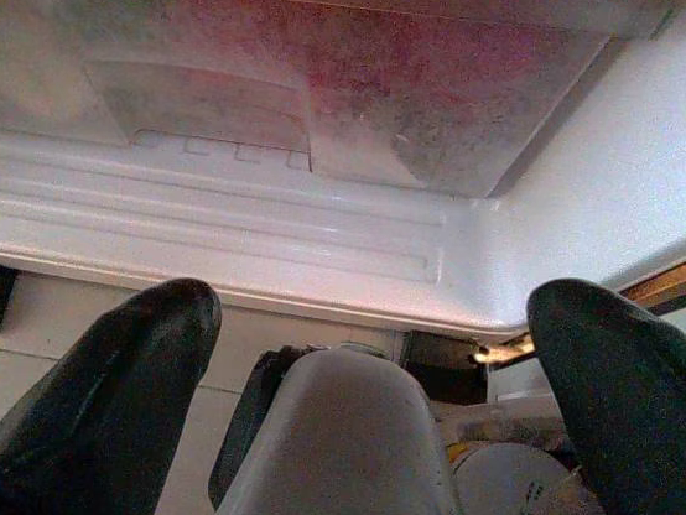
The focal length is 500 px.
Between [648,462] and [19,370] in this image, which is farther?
[19,370]

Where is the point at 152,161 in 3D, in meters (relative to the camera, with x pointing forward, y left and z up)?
(0.457, 0.174, 0.088)

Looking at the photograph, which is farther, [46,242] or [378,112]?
[46,242]

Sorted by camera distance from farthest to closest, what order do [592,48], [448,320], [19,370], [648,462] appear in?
[19,370] → [448,320] → [592,48] → [648,462]

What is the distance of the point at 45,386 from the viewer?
0.063 metres

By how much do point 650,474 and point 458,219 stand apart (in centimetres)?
39.1

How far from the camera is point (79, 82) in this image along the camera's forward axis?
0.376 m

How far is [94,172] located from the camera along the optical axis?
45.8cm

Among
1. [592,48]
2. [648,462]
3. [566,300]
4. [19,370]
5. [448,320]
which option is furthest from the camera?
[19,370]

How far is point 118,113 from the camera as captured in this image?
16.22 inches

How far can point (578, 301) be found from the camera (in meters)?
0.090

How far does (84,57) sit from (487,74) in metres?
0.269

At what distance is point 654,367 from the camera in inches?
2.74

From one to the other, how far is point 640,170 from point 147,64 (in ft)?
1.017

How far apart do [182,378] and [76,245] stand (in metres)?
0.410

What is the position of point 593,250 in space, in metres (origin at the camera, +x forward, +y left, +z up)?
(0.302, -0.150, 0.004)

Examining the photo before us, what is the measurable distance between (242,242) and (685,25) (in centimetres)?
33.6

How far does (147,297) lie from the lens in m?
0.084

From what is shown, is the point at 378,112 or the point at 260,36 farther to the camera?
the point at 378,112

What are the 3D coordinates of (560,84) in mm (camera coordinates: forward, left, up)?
(292, -126, 100)

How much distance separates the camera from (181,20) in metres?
0.290

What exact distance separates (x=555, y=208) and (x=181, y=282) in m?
0.318

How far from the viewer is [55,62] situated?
355mm
